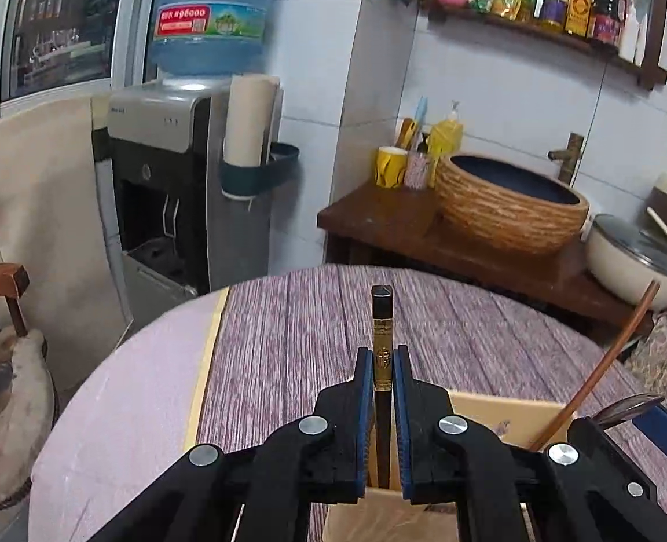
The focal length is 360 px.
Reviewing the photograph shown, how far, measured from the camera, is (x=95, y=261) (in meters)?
0.776

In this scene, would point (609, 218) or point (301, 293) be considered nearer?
point (301, 293)

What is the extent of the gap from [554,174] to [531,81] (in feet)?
0.947

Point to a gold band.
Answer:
(381,341)

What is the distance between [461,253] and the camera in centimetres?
67.3

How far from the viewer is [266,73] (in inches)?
29.26

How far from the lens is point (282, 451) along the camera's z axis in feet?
0.230

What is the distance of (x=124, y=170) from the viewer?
696 mm

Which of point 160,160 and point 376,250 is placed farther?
point 376,250

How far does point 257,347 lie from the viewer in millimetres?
403

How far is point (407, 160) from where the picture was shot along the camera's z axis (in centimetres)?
94.4

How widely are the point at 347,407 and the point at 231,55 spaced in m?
0.738

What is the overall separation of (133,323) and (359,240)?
73.6 cm

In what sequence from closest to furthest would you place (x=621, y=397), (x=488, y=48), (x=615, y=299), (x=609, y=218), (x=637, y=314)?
(x=637, y=314) → (x=621, y=397) → (x=615, y=299) → (x=609, y=218) → (x=488, y=48)

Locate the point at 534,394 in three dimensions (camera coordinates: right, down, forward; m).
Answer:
(0.243, 0.156, 0.368)

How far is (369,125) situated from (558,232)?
0.537 meters

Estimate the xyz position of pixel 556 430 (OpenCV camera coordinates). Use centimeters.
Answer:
(13.3, 10.0, 17.0)

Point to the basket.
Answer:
[475, 411]

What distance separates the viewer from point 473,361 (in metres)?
0.418
